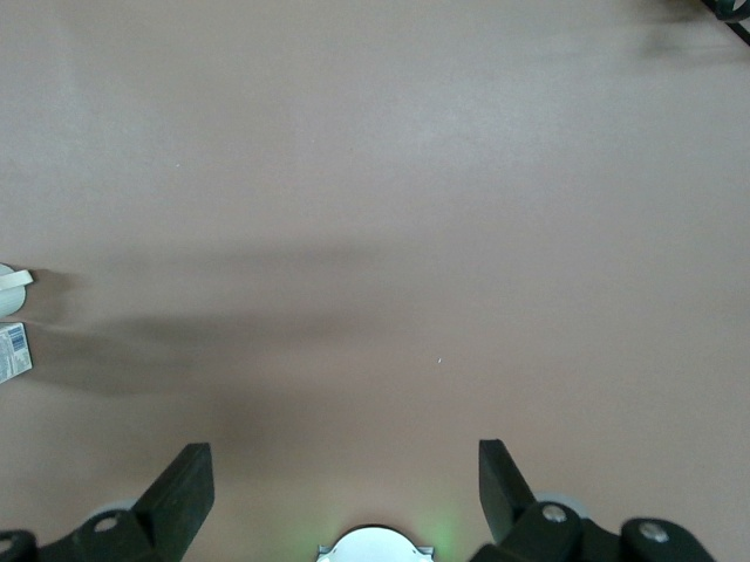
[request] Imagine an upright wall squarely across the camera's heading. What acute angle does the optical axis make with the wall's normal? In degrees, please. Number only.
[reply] 76
